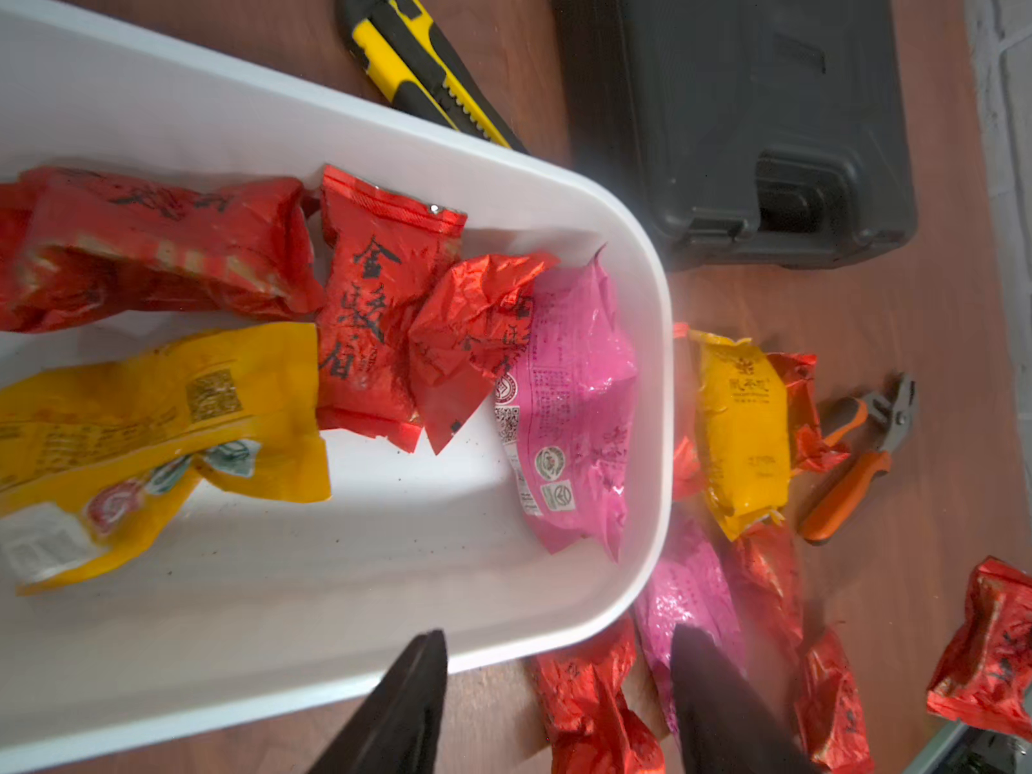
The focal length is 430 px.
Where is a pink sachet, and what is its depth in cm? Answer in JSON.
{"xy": [565, 396], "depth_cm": 18.7}
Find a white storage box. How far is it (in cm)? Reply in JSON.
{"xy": [153, 675], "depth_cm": 11.6}
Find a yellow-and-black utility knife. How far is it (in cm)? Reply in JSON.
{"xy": [402, 49], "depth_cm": 18.7}
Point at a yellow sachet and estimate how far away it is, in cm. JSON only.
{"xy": [742, 398], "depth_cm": 24.8}
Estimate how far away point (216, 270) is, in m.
0.124
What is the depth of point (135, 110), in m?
0.127
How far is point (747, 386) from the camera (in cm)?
25.2
